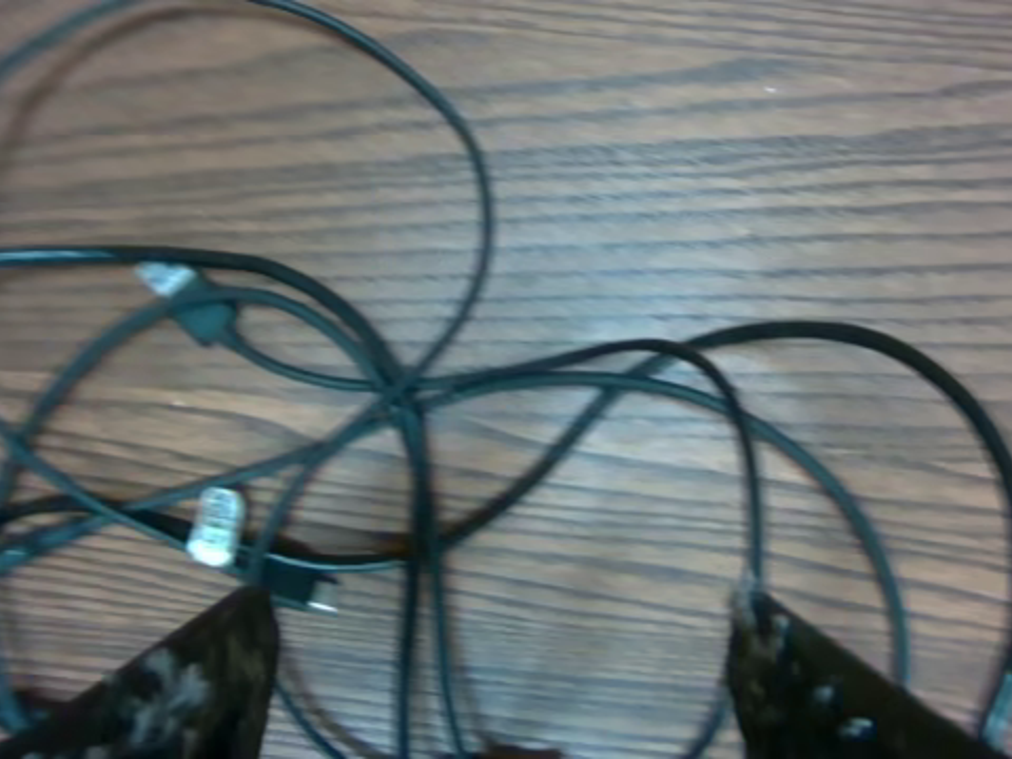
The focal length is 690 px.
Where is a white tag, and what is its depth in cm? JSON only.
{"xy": [213, 545], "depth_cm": 19.0}
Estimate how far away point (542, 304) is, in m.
0.208
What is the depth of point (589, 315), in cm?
20.8
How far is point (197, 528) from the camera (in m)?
0.191
